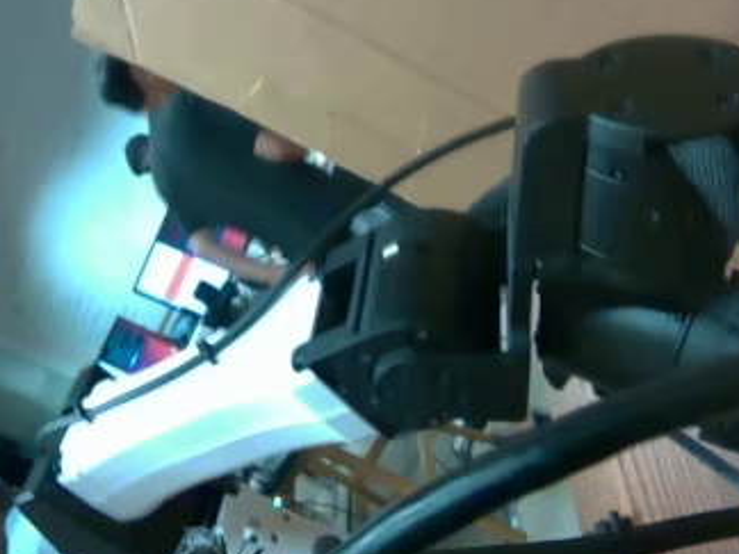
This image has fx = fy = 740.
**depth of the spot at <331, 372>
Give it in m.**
Approximately 0.283 metres.

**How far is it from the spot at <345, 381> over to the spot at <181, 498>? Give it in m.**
Close to 0.196 metres.

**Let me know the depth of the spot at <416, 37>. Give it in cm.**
86.7 centimetres or so.

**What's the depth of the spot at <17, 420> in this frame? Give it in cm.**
Approximately 471.1 centimetres.

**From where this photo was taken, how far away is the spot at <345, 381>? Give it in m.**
Estimated at 0.284 metres.

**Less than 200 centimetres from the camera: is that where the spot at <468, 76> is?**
Yes

